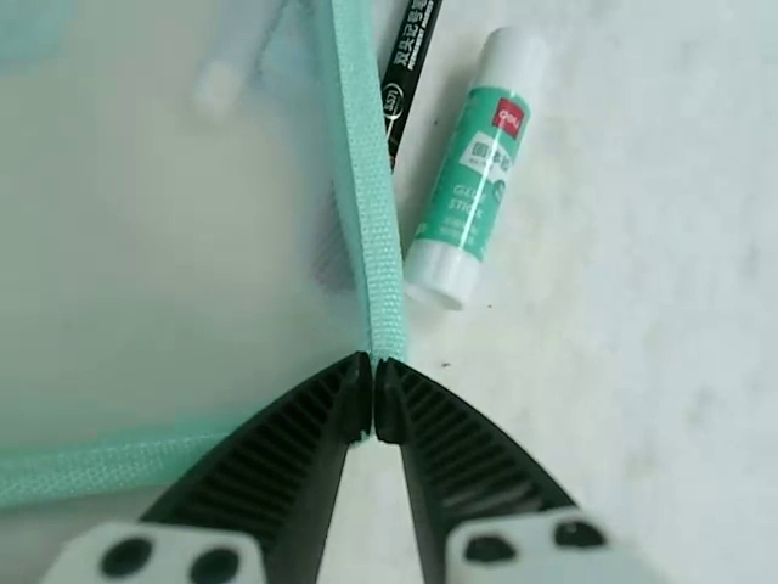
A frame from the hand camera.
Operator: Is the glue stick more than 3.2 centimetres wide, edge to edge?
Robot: Nope.
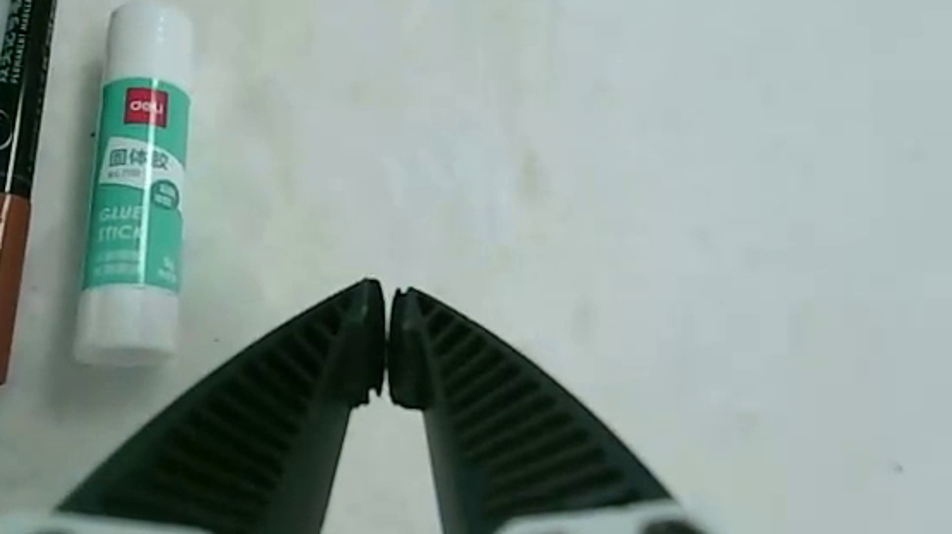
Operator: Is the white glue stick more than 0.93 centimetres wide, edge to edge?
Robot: Yep.
